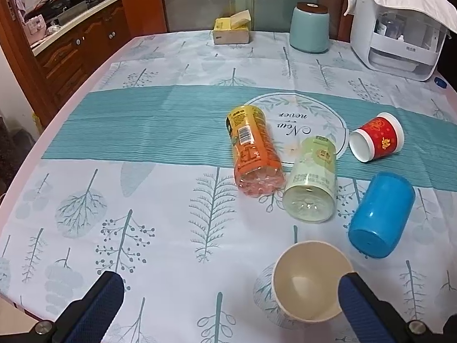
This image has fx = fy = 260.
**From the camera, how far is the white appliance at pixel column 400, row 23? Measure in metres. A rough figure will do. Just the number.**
0.46

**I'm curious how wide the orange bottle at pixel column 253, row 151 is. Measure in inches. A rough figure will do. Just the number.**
2

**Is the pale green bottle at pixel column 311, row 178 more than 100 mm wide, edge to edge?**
Nope.

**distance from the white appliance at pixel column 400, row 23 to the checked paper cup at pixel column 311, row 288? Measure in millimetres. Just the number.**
729

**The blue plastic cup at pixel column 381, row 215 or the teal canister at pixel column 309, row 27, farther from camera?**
teal canister

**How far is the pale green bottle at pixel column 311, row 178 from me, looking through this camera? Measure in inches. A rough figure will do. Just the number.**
11

